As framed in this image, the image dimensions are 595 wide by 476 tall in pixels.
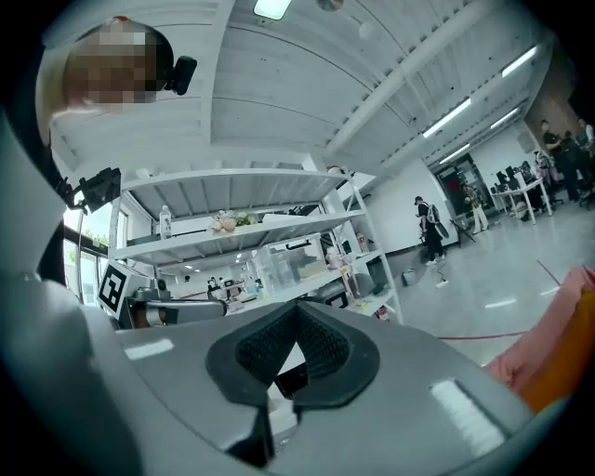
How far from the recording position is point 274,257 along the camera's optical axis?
82.0 centimetres

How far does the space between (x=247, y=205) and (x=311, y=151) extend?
1.400 metres

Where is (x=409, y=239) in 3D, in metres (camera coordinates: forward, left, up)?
(3.814, -3.559, -0.208)

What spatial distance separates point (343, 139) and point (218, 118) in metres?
1.795

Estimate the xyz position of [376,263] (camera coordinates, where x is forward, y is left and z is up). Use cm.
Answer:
(422.4, -255.3, -101.0)

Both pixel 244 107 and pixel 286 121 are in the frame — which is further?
pixel 286 121

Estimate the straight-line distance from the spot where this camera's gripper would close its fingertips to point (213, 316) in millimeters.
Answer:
130

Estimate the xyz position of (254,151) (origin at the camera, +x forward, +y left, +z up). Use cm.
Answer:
(161.8, 56.9, 105.6)

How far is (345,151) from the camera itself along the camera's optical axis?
2518 mm

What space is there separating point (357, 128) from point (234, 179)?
76.90 inches

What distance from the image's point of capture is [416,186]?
3463 mm

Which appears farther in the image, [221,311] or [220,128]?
[220,128]

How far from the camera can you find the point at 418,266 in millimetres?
2796

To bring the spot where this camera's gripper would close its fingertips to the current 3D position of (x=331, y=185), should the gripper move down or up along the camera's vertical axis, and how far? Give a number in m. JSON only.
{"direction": "up", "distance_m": 0.586}

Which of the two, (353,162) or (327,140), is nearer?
(327,140)

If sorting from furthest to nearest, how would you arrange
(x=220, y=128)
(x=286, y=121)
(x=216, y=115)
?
(x=286, y=121) → (x=220, y=128) → (x=216, y=115)

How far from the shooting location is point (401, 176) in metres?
3.759

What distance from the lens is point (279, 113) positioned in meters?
1.455

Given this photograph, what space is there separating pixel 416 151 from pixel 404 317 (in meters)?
4.154

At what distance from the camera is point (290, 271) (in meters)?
0.852

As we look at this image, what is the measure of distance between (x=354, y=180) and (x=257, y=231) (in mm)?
4188

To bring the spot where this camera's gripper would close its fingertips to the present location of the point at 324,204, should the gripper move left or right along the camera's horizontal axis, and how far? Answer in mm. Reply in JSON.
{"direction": "right", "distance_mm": 368}

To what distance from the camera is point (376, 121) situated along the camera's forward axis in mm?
1856

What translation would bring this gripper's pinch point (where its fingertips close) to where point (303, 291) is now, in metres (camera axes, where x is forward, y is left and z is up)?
(0.682, -0.037, -0.292)

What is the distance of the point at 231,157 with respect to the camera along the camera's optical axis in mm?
1580

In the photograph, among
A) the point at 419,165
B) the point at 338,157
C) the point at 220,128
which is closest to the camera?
the point at 220,128

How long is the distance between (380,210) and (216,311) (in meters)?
5.342
